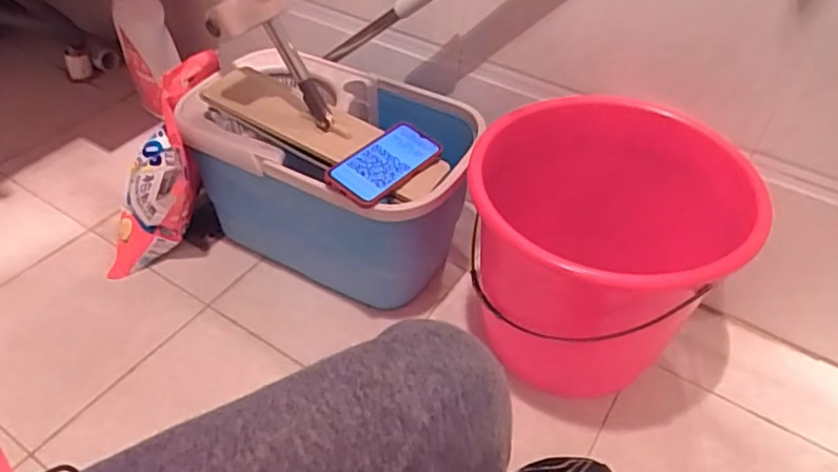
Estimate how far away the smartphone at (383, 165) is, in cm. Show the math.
Edge pixels: (343, 194), (429, 137)
Actual size across the view ≈ 13.8 cm
Apparent size = √((429 − 343)² + (194 − 137)²) = 103 px
Focal length ≈ 610 px
Depth = focal length × actual size / apparent size = 610 × 13.8 / 103 = 81.7 cm
